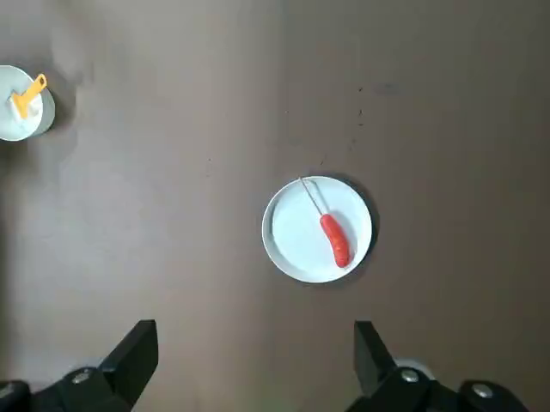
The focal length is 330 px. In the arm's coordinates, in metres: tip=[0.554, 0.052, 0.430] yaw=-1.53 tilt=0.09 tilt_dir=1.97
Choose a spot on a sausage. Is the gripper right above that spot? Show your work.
Sausage: pixel (335, 240)
Going straight down, the gripper lands at: (292, 203)
Offset right in the picture ≈ 0.072 m
Offset up in the picture ≈ -0.058 m
Picture right, in the arm's axes = (cos(yaw), sin(yaw)) = (cos(-1.53), sin(-1.53)) = (0.041, -0.999)
Picture up, in the arm's axes = (-sin(yaw), cos(yaw)) = (0.999, 0.041)
Move = offset right × picture right + offset up × picture up = 0.072 × (0.041, -0.999) + (-0.058) × (0.999, 0.041) = (-0.055, -0.074) m
New position = tip + move = (0.554, 0.052) + (-0.055, -0.074) = (0.499, -0.022) m
Length of the move = √((-0.055)² + (-0.074)²) = 0.092 m
Lined up (within 0.02 m)? 0.092 ≥ 0.02, so no
